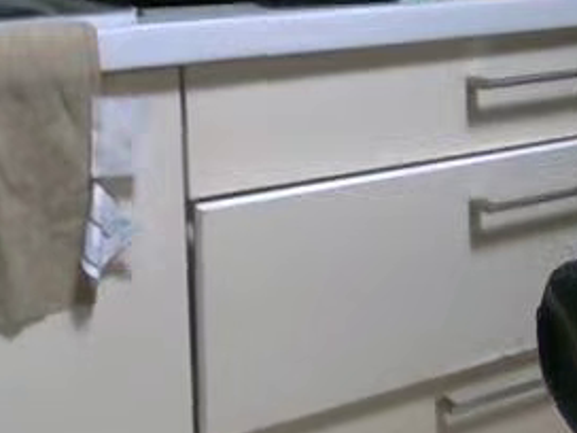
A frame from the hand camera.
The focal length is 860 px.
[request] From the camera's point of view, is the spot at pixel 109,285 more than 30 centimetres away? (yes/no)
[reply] yes
